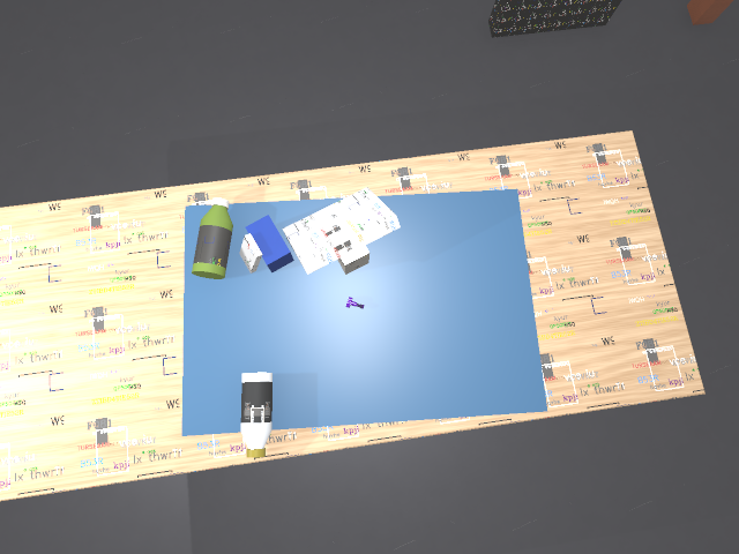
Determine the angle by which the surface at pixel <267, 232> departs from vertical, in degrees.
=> 90
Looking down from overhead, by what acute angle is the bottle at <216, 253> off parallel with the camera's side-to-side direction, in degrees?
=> 85
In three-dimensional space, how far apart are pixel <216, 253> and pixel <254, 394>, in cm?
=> 25
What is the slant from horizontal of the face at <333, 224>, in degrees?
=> 42
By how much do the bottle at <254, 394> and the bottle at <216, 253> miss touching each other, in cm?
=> 17
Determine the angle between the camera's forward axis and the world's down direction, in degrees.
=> 13
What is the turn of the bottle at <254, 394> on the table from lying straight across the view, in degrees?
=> 88
